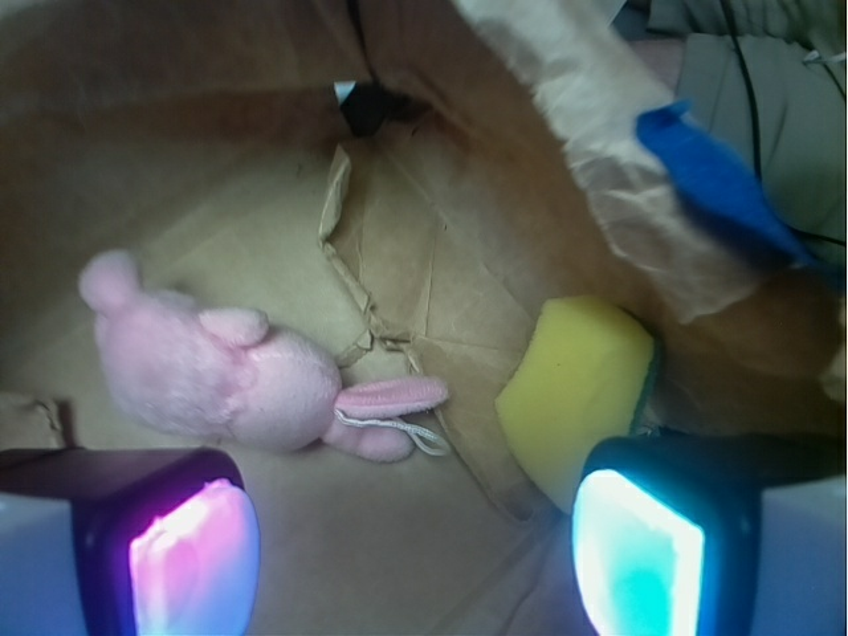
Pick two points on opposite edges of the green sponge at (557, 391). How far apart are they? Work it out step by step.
Physical span ~ 3.6 cm
Endpoints: (516, 370), (629, 429)
Span in pixels = sqrt((629 - 516)**2 + (429 - 370)**2) = 127 px
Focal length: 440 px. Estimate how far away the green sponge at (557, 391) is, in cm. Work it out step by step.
Distance from the camera = focal length * physical span / span in pixels = 440 * 3.6 / 127 = 12.5 cm
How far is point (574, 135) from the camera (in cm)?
6.9
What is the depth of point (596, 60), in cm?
6.6
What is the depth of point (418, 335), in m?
0.157
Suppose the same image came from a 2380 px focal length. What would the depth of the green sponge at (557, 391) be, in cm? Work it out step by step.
Distance from the camera = focal length * physical span / span in pixels = 2380 * 3.6 / 127 = 67.5 cm
